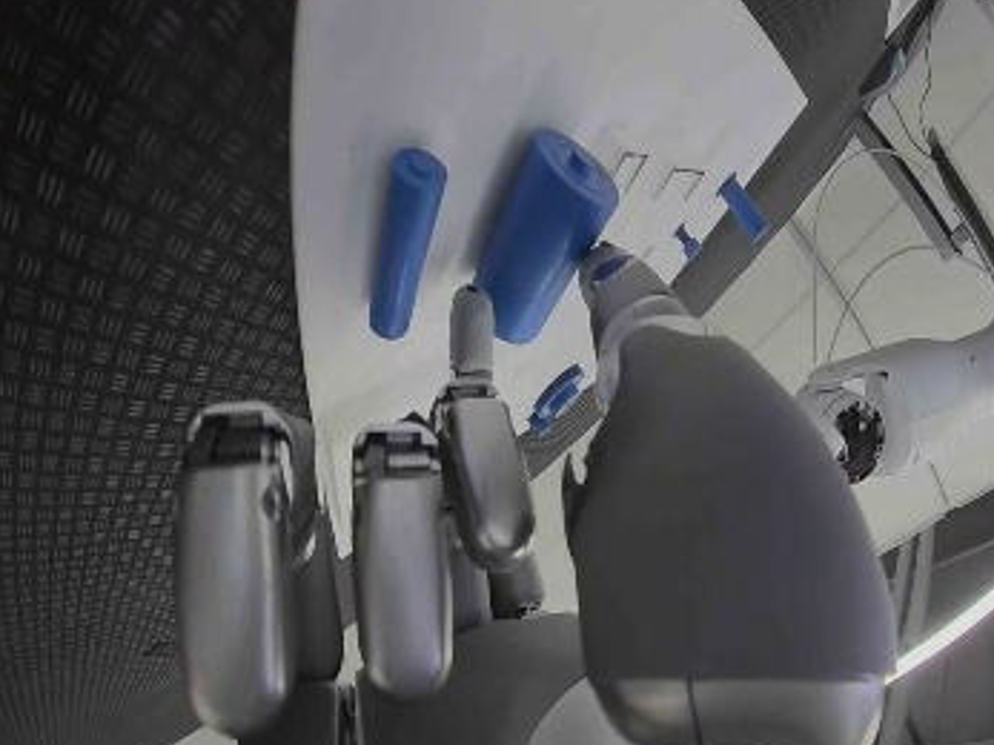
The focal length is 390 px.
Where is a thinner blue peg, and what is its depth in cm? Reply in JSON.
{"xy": [405, 236], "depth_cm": 8.8}
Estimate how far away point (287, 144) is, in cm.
6.6
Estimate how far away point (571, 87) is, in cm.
10.6
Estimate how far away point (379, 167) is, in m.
0.083
